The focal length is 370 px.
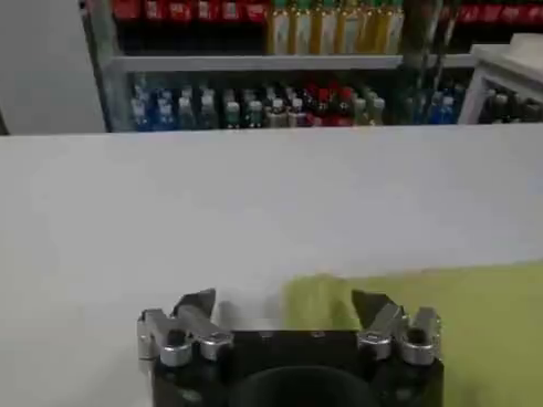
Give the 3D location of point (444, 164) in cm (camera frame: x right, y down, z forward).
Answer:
(19.4, -4.4, 41.5)

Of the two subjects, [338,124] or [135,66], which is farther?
[338,124]

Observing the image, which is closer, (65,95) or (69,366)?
(69,366)

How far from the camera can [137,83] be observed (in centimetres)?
126.7

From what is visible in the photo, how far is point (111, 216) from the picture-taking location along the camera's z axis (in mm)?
309

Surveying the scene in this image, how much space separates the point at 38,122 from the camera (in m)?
1.613

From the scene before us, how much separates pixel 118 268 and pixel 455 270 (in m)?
0.246

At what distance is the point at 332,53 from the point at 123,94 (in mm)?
661

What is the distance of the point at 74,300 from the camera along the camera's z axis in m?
0.233

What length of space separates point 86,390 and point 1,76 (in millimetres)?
1779

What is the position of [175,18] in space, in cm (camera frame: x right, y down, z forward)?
(-26.6, -51.0, 100.1)

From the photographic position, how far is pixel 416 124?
1.191 m

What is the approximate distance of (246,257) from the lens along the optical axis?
10.82 inches

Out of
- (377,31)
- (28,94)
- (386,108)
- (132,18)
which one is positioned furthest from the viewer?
(28,94)

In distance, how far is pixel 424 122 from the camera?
1.191 meters

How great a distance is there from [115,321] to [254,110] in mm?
1030

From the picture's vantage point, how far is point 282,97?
4.080ft

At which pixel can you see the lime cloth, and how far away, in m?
[319, 300], 0.240 m
